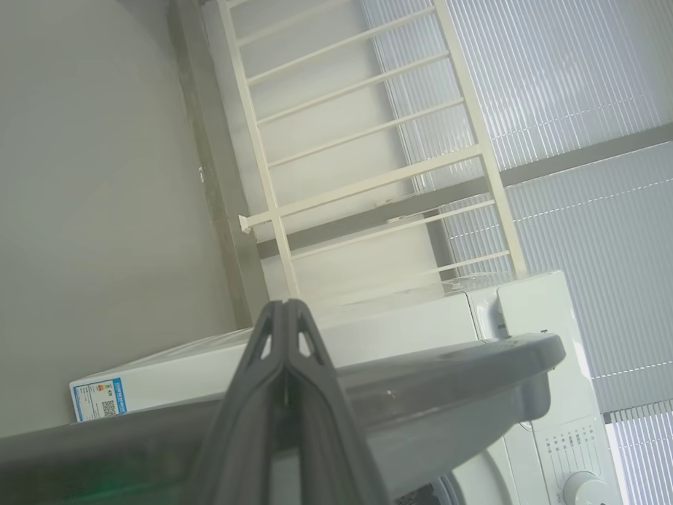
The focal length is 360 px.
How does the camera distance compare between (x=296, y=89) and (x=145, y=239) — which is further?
(x=296, y=89)

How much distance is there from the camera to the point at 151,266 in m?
0.828

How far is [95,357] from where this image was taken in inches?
24.63

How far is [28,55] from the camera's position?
0.636m

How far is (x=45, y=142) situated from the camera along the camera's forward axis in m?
0.628

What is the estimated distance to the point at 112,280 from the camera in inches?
27.82

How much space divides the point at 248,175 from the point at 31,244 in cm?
72.9

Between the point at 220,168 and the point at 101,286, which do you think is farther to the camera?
the point at 220,168

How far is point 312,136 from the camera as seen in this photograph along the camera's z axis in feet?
3.834

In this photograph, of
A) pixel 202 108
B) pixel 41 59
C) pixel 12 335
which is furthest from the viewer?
pixel 202 108

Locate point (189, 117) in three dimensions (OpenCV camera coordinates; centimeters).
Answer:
(-50.2, -46.0, 115.8)

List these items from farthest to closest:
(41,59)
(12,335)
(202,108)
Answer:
(202,108), (41,59), (12,335)

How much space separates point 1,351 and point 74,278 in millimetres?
187

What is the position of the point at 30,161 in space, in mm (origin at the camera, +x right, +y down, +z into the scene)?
(-569, -170, 588)

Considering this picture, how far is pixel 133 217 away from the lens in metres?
0.809

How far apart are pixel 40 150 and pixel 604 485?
3.340 feet

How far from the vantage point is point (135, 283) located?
76.3 centimetres

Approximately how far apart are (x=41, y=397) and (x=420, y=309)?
606 millimetres

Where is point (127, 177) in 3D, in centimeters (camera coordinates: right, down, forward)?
(-51.5, -18.5, 82.3)

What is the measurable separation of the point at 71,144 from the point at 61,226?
19.1cm

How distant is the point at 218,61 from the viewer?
1.219m

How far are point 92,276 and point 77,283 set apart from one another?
0.119 ft

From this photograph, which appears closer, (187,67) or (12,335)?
(12,335)
